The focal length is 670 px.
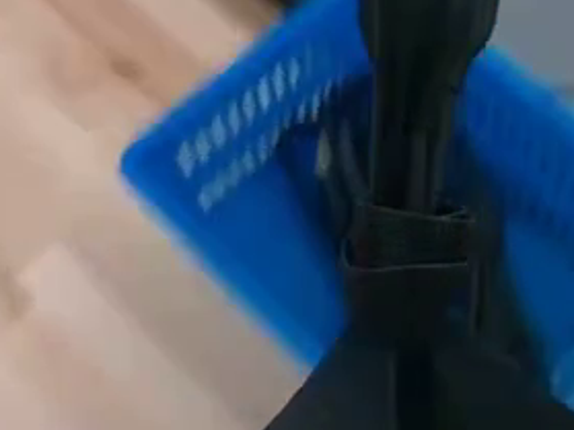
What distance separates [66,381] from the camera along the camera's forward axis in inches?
9.36

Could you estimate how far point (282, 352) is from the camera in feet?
0.785

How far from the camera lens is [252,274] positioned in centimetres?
24.7

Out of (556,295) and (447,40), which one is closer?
(447,40)

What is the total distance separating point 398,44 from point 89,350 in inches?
7.54

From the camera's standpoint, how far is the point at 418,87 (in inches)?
3.37

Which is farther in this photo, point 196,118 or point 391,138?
point 196,118

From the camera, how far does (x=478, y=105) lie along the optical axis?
22.6cm

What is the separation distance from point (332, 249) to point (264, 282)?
0.028 meters

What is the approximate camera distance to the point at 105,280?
251mm

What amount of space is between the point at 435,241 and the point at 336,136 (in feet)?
0.478

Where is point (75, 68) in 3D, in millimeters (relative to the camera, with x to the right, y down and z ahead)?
(-88, -61, 286)

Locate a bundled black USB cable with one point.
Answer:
(412, 31)

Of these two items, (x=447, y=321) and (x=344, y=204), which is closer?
(x=447, y=321)

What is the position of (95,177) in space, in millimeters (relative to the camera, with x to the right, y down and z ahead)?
(-74, -14, 267)

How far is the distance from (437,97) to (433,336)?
32 mm

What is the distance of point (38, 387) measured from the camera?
23.7 centimetres

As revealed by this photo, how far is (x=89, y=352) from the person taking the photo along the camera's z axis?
241mm
